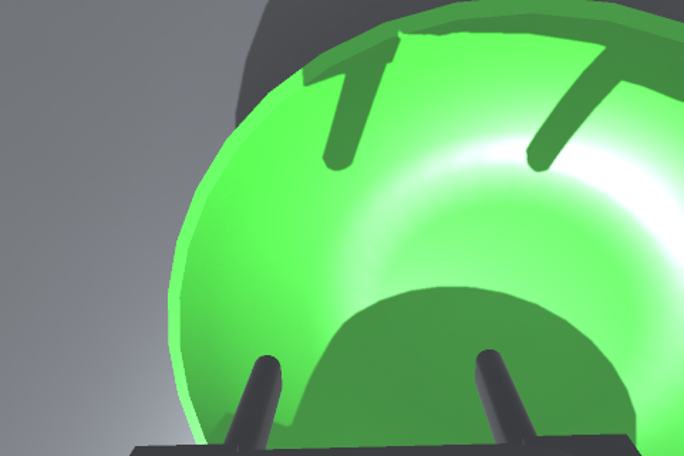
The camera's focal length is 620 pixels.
Question: Please check if the fingers are aligned to the spot at pixel (x=287, y=117) within 3 cm. Yes or no?
Answer: No

Question: Want to know: the spot at pixel (x=148, y=405) or the bowl at (x=535, y=246), nearer the gripper tips? Reply in plain English.
Answer: the bowl at (x=535, y=246)

Question: What's the depth of the spot at pixel (x=287, y=117) in this frame? Report lengths in centimeters. Reply in plain English.
Answer: 13.2 cm from the camera.

